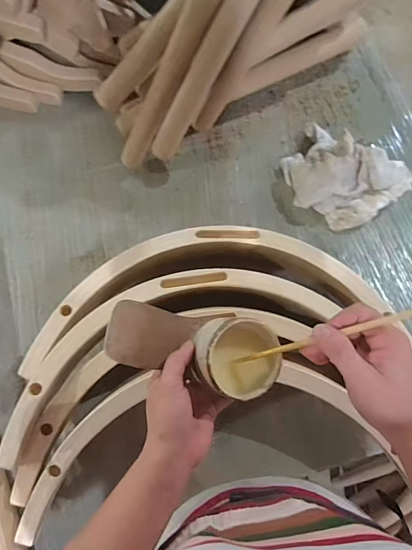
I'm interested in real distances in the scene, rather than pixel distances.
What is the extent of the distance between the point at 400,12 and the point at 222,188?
1882 mm

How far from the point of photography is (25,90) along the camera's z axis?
2.421ft

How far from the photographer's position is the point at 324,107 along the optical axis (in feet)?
2.410

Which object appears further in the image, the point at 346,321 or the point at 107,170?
the point at 107,170

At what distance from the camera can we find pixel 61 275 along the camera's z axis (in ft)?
2.075

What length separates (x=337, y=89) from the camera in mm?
745

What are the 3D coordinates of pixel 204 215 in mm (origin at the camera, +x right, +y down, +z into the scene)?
(-1, -94, 661)

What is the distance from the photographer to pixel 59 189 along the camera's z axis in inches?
26.97

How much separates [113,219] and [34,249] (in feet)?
0.446

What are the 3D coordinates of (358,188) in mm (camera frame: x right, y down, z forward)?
(235, -129, 617)

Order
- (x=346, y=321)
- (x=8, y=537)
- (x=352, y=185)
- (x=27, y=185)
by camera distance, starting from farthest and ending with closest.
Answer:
(x=27, y=185)
(x=352, y=185)
(x=8, y=537)
(x=346, y=321)

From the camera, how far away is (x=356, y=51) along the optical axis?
2.554ft

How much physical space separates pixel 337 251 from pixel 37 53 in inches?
23.71

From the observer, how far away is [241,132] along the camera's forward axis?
28.42 inches

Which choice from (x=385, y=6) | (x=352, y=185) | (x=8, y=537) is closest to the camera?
(x=8, y=537)

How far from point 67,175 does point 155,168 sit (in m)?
0.150

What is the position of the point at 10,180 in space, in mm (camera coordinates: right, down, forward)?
(-329, -154, 697)

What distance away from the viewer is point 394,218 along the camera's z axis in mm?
649

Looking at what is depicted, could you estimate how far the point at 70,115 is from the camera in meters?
0.746

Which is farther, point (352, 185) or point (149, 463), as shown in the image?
point (352, 185)

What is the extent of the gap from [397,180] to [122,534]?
2.026 feet

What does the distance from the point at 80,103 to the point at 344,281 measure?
566 millimetres

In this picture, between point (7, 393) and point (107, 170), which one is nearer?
point (7, 393)
